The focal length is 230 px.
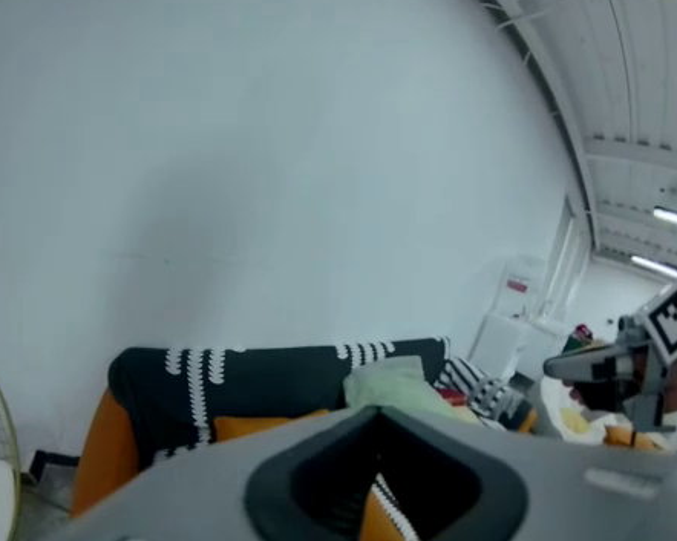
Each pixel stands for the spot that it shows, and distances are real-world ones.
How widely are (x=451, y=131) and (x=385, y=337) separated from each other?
3.942 ft

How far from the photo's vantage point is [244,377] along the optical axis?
0.823 metres

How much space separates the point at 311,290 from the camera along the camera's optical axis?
96.3 cm

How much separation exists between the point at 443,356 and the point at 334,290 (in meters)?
0.985

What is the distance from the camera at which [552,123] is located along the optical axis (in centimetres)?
165.5

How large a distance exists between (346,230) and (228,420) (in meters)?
0.869

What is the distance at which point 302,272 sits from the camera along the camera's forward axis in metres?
0.925

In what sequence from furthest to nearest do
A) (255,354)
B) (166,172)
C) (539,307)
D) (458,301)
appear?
(539,307)
(458,301)
(255,354)
(166,172)

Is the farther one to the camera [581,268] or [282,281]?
[581,268]

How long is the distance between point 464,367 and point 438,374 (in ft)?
0.629

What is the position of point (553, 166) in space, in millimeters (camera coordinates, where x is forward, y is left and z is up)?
(1845, -2317, 1249)

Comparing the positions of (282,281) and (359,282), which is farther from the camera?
(359,282)

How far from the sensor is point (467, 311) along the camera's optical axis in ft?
5.215

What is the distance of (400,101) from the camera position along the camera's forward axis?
90.9cm

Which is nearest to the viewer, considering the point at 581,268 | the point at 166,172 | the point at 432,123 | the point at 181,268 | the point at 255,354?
the point at 166,172

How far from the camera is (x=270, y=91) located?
0.696 m

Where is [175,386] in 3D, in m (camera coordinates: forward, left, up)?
(0.692, 0.599, -0.397)

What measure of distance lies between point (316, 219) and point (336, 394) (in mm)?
791

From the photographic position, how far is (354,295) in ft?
3.502

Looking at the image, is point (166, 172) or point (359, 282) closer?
point (166, 172)

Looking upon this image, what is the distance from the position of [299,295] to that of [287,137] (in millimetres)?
594

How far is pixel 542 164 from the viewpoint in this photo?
1699 mm

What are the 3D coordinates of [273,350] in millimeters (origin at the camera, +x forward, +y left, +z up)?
(933, 281, -331)
